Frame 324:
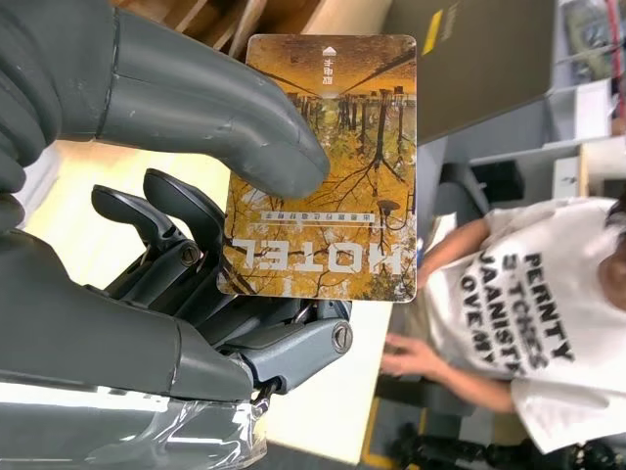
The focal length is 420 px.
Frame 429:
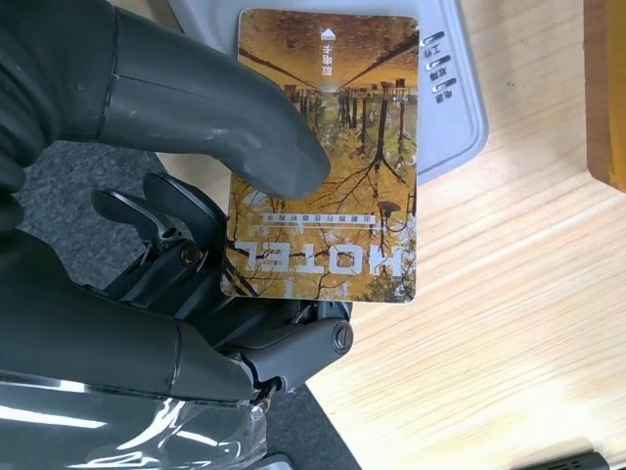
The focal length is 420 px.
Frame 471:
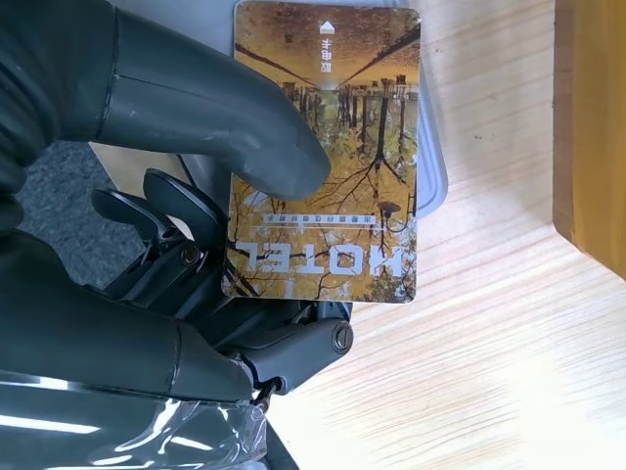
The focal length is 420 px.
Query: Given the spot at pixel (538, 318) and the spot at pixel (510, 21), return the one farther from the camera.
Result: the spot at pixel (538, 318)
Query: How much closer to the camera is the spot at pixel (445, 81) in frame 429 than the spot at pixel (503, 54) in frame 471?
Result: 2.8 cm
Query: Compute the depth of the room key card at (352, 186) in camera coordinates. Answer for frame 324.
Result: roughly 12.3 cm
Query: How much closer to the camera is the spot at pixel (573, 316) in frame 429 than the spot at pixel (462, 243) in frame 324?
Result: 77.7 cm
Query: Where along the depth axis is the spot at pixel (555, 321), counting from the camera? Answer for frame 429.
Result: roughly 25.3 cm
